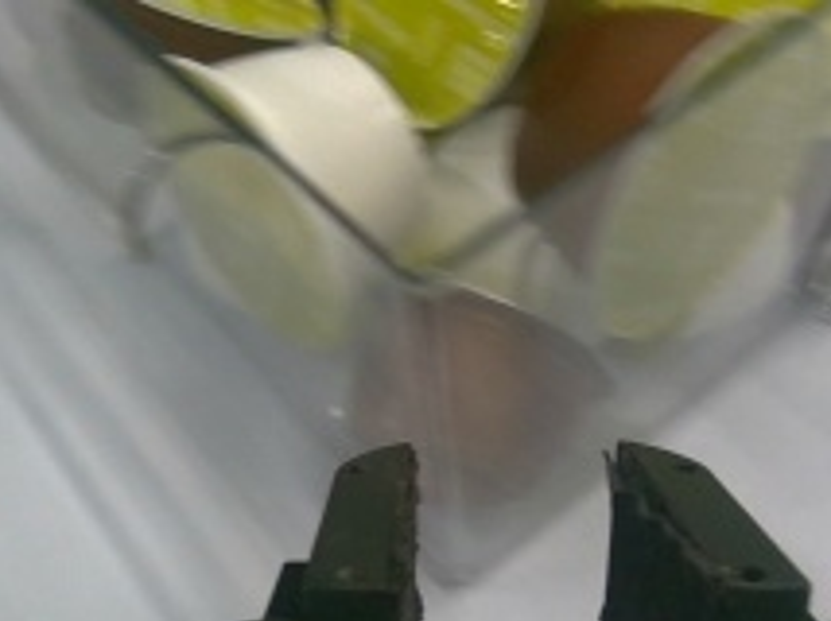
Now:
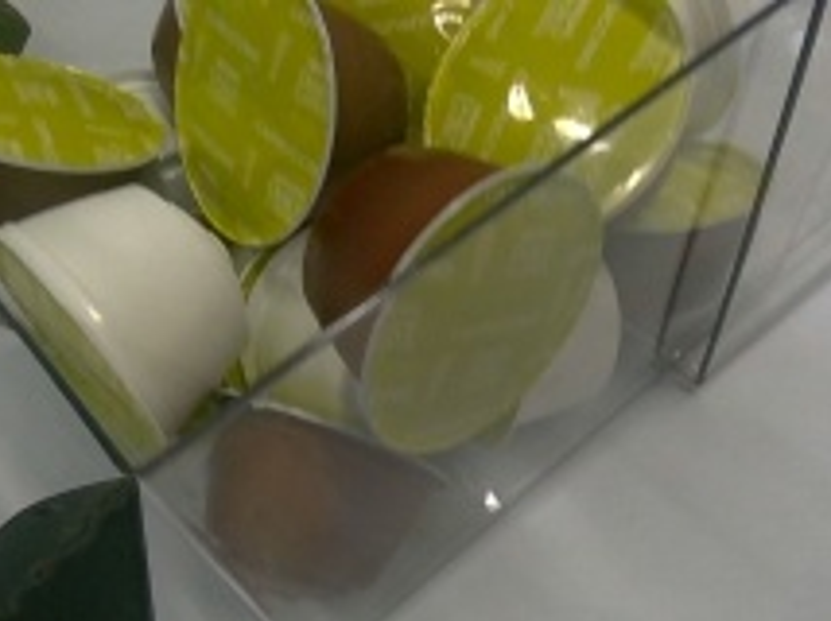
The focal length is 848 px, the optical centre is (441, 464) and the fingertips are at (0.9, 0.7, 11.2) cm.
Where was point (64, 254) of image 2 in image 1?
[264, 96]
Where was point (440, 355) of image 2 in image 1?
[673, 218]
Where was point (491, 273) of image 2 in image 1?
[737, 131]
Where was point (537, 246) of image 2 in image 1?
[780, 109]
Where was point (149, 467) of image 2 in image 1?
[423, 275]
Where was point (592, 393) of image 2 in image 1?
[743, 314]
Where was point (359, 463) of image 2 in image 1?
[543, 354]
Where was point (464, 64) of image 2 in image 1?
out of view
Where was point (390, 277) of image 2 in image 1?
[653, 118]
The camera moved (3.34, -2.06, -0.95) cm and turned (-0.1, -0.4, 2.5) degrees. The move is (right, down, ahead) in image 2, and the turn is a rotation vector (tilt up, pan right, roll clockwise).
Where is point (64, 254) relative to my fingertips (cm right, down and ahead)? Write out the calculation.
Match in image 1: (264, 96)
Lens distortion: small
With the camera's turn undone = (264, 96) rotated by (0.1, 0.4, -2.5) degrees = (254, 103)
Parallax in x = 254 − 64 = 190 px
Pixels from centre = 254 − 441 = -187 px
Depth = (focal length × move right − pixels from centre × move ahead) / parallax = (848 × 3.34 − (-187) × (-0.95)) / 190 = (2832.32 − 177.65) / 190 = 2654.67 / 190 = 14.0 cm
Right of the camera = (x − centre x) × depth / focal length = (64 − 441) × 14.0 / 848 = -6.2 cm
Down from the camera = (y − centre y) × depth / focal length = (254 − 464) × 14.0 / 848 = -3.5 cm
From the fingertips = (right, down, depth) − fingertips = (-6.2, -3.5, 14.0) − (0.9, 0.7, 11.2) = (-7.1, -4.2, 2.8) cm
If I closed now, would that point be between the fingertips? no
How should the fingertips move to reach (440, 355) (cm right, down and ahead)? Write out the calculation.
Match in image 1: (673, 218)
Lens distortion: small
With the camera's turn undone = (673, 218) rotated by (0.1, 0.4, -2.5) degrees = (668, 206)
Parallax in x = 668 − 440 = 228 px
Pixels from centre = 668 − 441 = 227 px
Depth = (focal length × move right − pixels from centre × move ahead) / parallax = (848 × 3.34 − 227 × (-0.95)) / 228 = (2832.32 − (-215.65)) / 228 = 3047.97 / 228 = 13.4 cm
Right of the camera = (x − centre x) × depth / focal length = (440 − 441) × 13.4 / 848 = 0.0 cm
Down from the camera = (y − centre y) × depth / focal length = (355 − 464) × 13.4 / 848 = -1.7 cm
From the fingertips = (right, down, depth) − fingertips = (0.0, -1.7, 13.4) − (0.9, 0.7, 11.2) = (-0.9, -2.4, 2.2) cm
If I closed now, would that point be between the fingertips? no
